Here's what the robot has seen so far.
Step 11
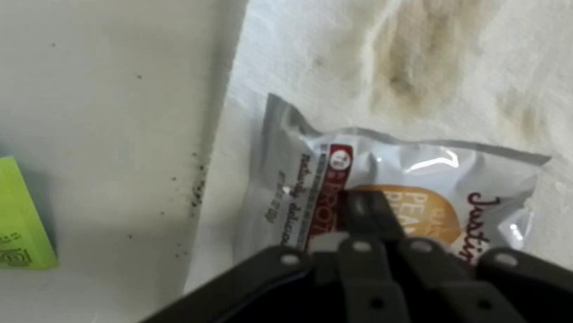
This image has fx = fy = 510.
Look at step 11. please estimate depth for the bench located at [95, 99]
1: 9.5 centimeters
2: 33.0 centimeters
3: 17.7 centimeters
3

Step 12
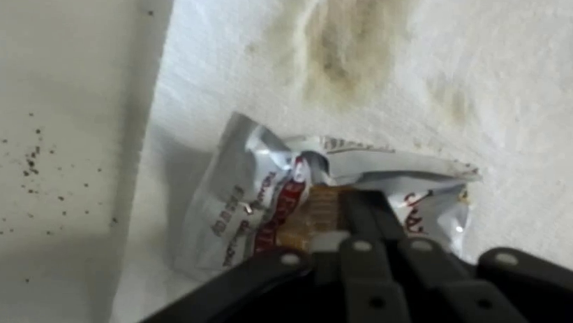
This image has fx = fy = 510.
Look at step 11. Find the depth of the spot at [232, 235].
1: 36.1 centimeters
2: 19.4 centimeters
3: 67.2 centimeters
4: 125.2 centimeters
2

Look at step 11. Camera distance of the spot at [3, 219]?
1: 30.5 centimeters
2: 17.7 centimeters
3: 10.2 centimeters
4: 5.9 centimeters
2

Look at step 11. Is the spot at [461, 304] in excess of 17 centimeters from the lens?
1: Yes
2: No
2

